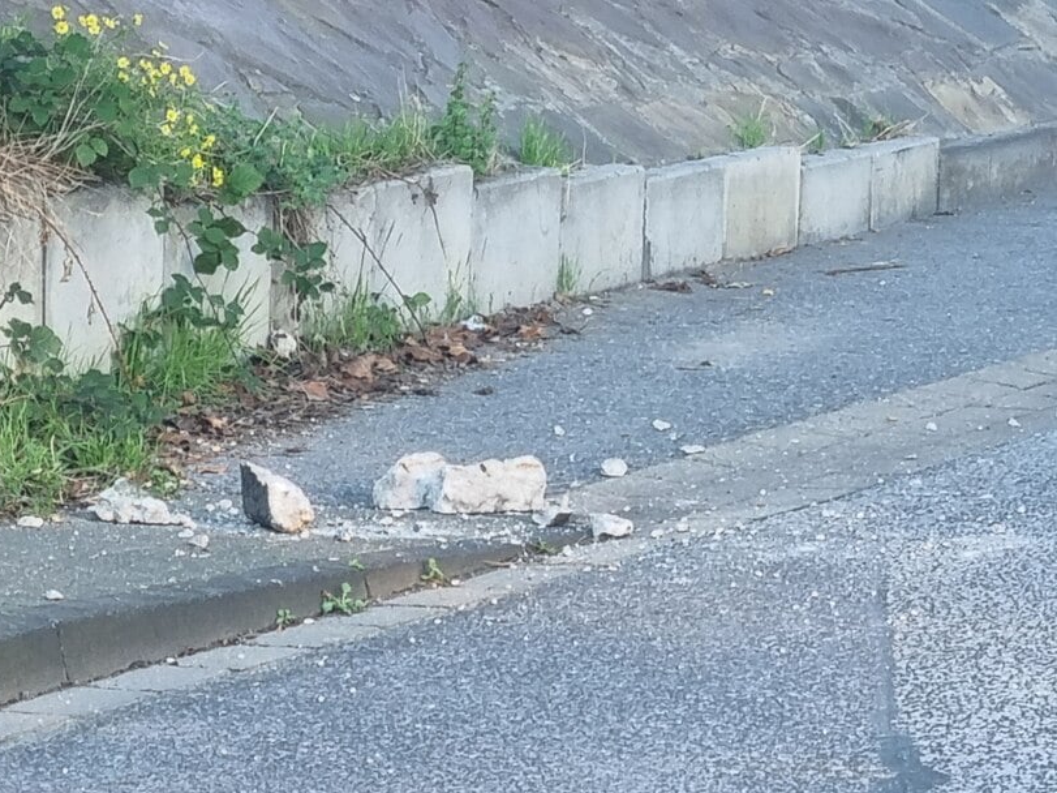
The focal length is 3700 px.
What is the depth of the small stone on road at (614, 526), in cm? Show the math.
Edges: (590, 527), (633, 524)
True size: about 13.3 cm
Apparent size = sqrt((633 - 590)^2 + (527 - 524)^2) = 43 px
Distance = focal length * true size / apparent size = 3700 * 13.3 / 43 = 1144.4 cm
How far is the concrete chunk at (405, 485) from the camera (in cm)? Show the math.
Edges: (374, 482), (440, 482)
True size: about 20.2 cm
Apparent size = 440 - 374 = 66 px
Distance = focal length * true size / apparent size = 3700 * 20.2 / 66 = 1132.4 cm
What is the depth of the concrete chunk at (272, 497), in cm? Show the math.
Edges: (240, 483), (314, 518)
True size: about 24.4 cm
Apparent size = sqrt((314 - 240)^2 + (518 - 483)^2) = 82 px
Distance = focal length * true size / apparent size = 3700 * 24.4 / 82 = 1101.0 cm
